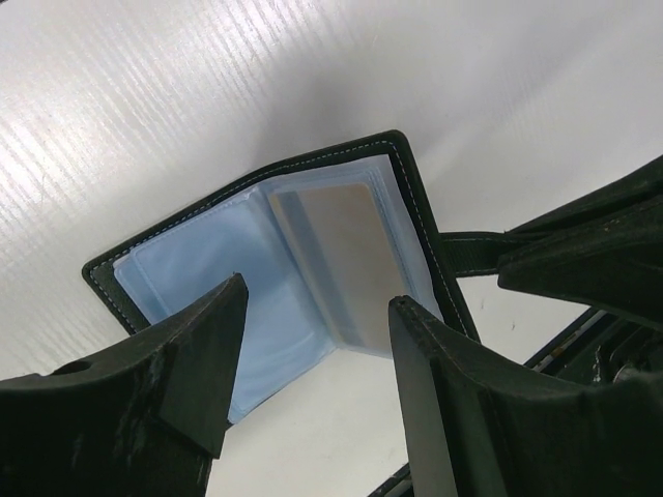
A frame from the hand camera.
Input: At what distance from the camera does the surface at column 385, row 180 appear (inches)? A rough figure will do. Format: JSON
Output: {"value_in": 5}
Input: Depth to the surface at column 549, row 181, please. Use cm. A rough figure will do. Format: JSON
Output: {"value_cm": 25}
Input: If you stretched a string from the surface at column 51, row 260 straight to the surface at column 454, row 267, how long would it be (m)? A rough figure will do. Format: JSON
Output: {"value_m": 0.16}
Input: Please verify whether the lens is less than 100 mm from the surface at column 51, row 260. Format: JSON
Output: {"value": false}
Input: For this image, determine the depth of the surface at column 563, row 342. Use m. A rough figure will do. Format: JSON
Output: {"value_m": 0.30}
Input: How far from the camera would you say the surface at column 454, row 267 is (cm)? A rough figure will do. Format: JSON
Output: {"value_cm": 15}
